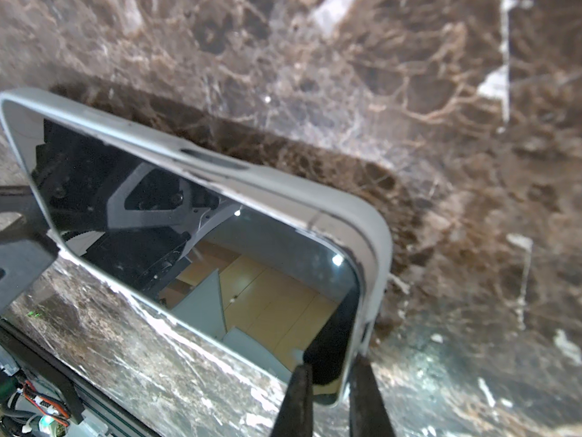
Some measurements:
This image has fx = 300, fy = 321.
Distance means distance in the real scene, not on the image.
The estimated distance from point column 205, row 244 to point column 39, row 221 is 3.9 inches.
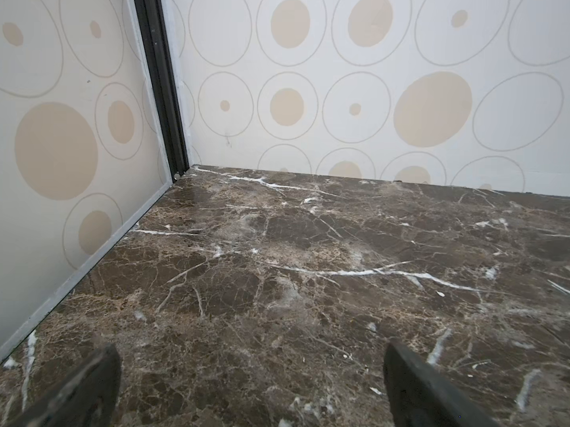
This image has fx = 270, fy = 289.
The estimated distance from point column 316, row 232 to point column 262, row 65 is 10.7 inches.
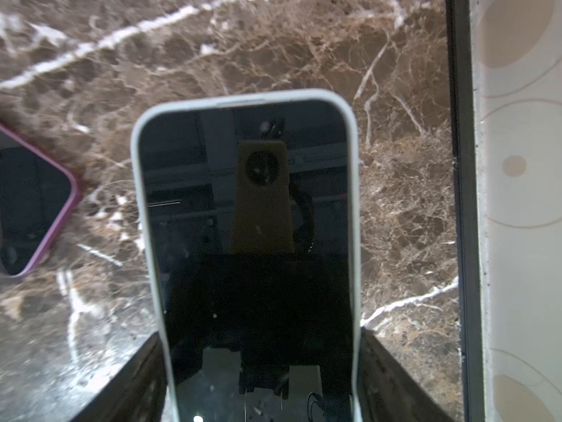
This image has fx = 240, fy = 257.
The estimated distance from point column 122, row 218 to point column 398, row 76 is 8.4 inches.
